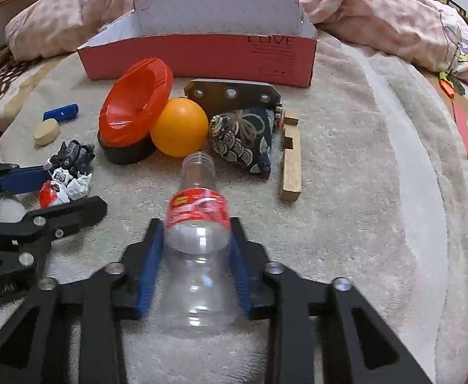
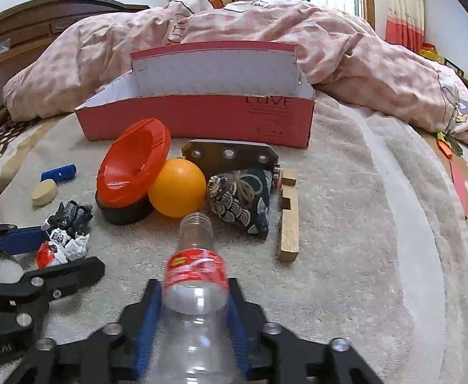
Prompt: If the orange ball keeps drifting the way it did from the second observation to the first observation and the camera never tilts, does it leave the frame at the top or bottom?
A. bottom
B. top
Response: B

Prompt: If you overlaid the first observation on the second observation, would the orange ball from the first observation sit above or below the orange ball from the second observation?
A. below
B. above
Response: B

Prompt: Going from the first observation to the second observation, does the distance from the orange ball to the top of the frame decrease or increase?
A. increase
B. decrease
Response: A

